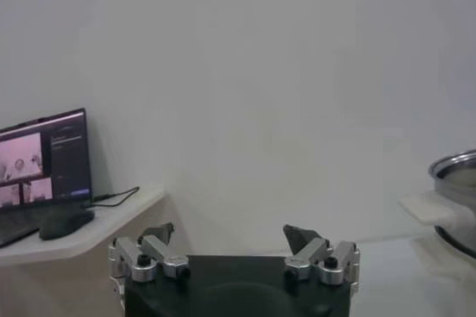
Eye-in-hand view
Measure the cream-white handle seen at x=436, y=211 for me, longest side. Reply in plain English. About 76 mm.
How far away does the laptop sit from the point where this was shot? Reply in plain English. 803 mm, roughly.
From this vantage point, how far off is the cream-white handle seen at x=436, y=211? Reply in plain English. Roughly 298 mm from the viewpoint.
